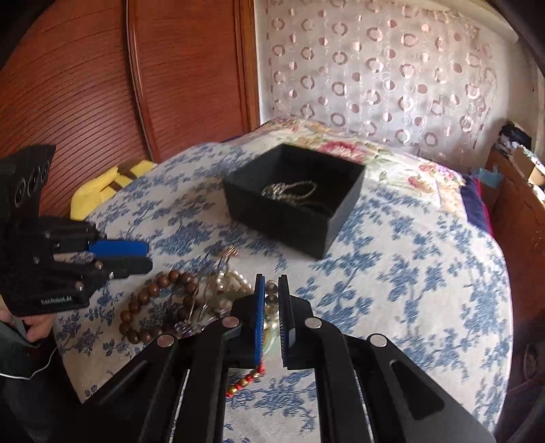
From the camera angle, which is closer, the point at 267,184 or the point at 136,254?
the point at 136,254

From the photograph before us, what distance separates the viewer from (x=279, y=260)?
21.3cm

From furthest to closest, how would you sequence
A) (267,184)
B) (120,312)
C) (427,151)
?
(427,151)
(267,184)
(120,312)

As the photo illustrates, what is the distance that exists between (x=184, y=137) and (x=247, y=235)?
3.101ft

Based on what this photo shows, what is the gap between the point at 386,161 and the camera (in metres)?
0.98

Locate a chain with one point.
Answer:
[290,189]

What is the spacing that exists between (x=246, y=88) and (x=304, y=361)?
1.46 metres

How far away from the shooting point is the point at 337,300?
17.5cm

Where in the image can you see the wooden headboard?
(102, 85)

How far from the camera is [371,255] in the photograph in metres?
0.21

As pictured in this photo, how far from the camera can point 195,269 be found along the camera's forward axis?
0.21 meters

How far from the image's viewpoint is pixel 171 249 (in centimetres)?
22.9

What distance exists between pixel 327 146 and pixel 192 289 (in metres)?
1.14

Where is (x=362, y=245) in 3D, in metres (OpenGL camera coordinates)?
(0.103, -0.017, -0.221)

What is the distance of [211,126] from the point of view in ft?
3.48

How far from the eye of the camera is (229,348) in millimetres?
69

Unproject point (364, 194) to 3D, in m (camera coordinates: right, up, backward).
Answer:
(0.140, 0.054, -0.288)

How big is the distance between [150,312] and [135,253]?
0.06 meters

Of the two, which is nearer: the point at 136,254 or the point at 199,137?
the point at 136,254
